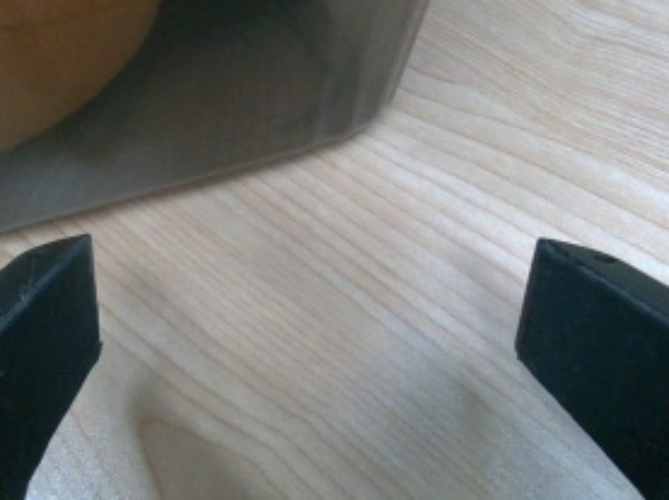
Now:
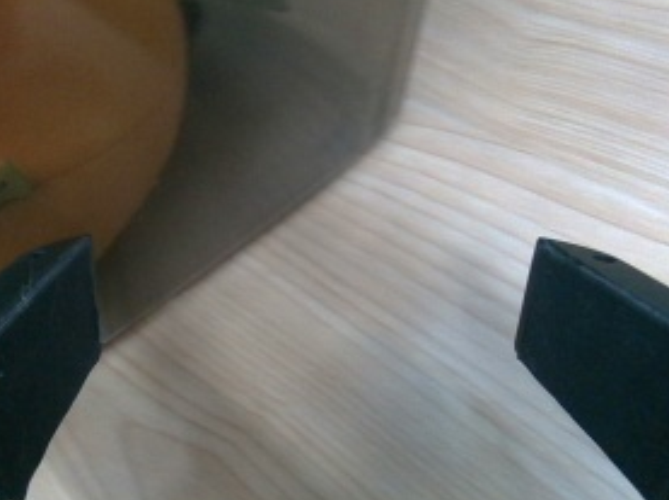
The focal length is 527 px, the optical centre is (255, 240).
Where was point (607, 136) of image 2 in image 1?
[668, 144]
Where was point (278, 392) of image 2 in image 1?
[318, 389]
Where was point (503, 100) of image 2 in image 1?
[559, 95]
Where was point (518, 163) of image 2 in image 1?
[576, 162]
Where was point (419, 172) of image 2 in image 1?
[471, 162]
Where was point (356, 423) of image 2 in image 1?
[405, 431]
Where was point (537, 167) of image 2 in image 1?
[596, 169]
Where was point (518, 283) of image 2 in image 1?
hidden
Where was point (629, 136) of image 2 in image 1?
out of view
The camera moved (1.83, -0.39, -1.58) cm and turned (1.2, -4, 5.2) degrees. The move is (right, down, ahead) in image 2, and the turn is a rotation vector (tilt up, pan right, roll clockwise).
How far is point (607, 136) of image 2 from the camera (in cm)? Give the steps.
Match in image 1: (668, 144)
Lens distortion: small
Without the rotation = (668, 144) rotated by (-1.2, 4, -5.2) degrees = (718, 109)
Shift in x = 718 - 607 = 111 px
Pixels from centre = 718 - 255 = 463 px
Depth = (focal length × move right - pixels from centre × move ahead) / shift = (527 × 1.83 - 463 × (-1.58)) / 111 = (964.41 - (-731.54)) / 111 = 1695.95 / 111 = 15.3 cm
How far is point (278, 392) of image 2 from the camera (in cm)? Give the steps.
Match in image 1: (318, 389)
Lens distortion: small
Without the rotation = (318, 389) rotated by (-1.2, 4, -5.2) degrees = (370, 395)
Shift in x = 370 - 278 = 92 px
Pixels from centre = 370 - 255 = 115 px
Depth = (focal length × move right - pixels from centre × move ahead) / shift = (527 × 1.83 - 115 × (-1.58)) / 92 = (964.41 - (-181.7)) / 92 = 1146.11 / 92 = 12.5 cm
